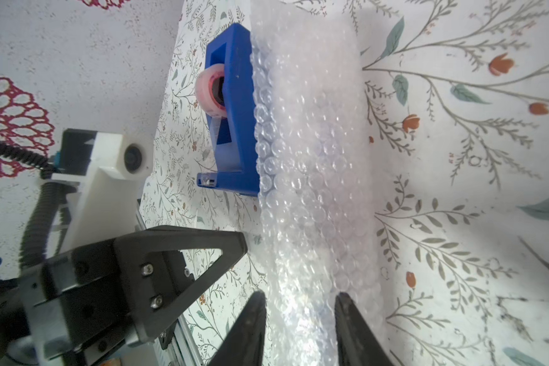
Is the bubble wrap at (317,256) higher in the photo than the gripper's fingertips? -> yes
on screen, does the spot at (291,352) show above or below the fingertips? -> below
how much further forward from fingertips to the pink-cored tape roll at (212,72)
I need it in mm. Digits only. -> 157
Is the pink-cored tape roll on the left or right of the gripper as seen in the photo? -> left
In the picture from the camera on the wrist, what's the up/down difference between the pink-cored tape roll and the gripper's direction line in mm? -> up by 87
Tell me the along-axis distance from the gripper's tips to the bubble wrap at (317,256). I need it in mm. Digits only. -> 33
